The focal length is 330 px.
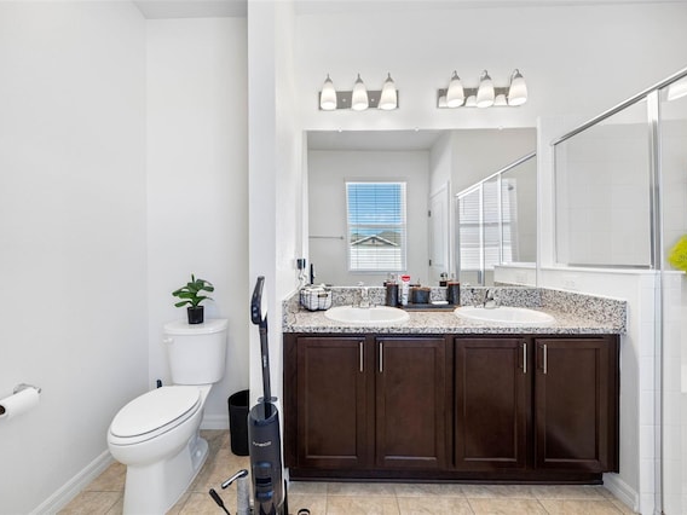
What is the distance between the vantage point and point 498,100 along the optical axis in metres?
2.34

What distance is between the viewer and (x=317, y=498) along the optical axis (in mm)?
1651

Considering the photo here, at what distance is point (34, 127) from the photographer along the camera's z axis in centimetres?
147

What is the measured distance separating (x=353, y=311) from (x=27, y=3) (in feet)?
7.29

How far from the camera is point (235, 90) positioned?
7.57ft

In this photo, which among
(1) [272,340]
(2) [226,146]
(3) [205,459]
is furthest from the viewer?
(2) [226,146]

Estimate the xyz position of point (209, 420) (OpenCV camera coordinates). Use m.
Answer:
(-0.96, 1.17, 2.32)

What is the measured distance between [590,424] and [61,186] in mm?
2940

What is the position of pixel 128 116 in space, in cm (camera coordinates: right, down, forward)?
(-142, -93, 212)

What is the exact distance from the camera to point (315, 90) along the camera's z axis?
7.73 ft

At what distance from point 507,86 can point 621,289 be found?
1.54 meters

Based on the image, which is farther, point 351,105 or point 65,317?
point 351,105

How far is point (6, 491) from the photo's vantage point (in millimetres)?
1316

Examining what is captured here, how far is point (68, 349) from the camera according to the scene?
5.39ft

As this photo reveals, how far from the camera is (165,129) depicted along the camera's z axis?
2304mm

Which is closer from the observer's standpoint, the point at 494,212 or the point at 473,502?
the point at 473,502

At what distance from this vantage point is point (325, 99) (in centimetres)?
230

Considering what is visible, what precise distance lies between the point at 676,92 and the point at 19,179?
310 cm

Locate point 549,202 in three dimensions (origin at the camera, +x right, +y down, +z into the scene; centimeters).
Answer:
(143, -38, 233)

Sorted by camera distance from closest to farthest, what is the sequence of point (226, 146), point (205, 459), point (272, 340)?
point (272, 340), point (205, 459), point (226, 146)

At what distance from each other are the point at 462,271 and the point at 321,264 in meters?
1.00

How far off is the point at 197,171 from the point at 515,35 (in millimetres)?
2445
